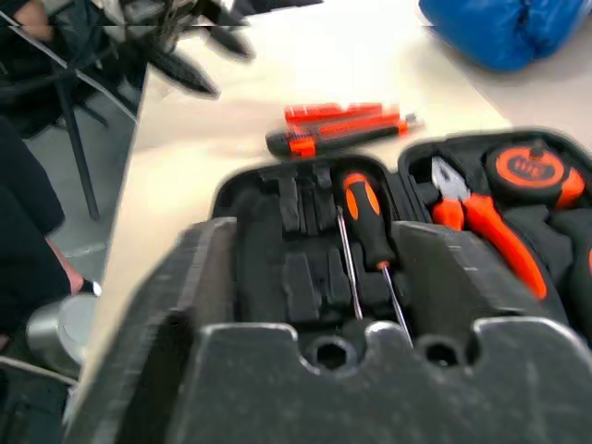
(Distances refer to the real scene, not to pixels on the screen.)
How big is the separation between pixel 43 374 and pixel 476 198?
1.432 ft

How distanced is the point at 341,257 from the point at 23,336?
0.370m

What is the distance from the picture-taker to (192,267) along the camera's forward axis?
0.239 ft

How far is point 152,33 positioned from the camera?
306 millimetres

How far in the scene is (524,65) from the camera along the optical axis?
15.66 inches

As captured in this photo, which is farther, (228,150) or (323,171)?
(228,150)

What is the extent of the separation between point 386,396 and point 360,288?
0.627 feet

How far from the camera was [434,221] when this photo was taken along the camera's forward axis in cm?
26.5

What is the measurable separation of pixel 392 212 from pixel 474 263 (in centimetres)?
20.5

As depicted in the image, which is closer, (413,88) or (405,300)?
(405,300)

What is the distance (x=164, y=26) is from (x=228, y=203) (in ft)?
0.526

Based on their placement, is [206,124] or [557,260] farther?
[206,124]

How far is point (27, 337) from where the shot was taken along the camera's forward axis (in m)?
0.398

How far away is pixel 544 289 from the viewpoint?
217 millimetres

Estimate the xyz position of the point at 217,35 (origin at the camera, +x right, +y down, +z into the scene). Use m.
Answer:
(-0.071, -0.176, 0.348)

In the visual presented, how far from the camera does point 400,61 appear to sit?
0.459 metres

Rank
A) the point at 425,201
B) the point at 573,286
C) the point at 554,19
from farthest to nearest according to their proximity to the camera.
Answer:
1. the point at 554,19
2. the point at 425,201
3. the point at 573,286

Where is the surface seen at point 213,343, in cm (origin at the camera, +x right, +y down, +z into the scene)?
(-1.3, 2.1, 6.2)

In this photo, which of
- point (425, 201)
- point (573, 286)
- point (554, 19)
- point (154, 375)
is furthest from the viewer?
point (554, 19)

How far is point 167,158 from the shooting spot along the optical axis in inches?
14.98

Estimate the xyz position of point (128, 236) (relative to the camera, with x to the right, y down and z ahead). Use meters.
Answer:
(-0.143, 0.014, 0.320)

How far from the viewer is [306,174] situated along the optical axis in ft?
1.021

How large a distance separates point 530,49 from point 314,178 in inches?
11.48
